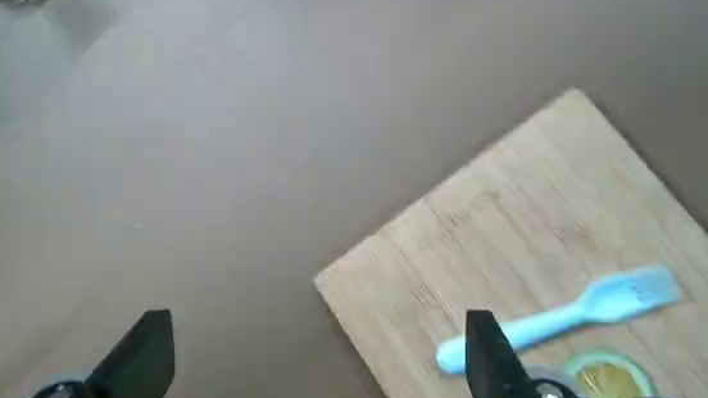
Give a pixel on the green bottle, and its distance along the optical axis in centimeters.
not in view
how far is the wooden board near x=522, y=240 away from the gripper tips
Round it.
about 23 cm
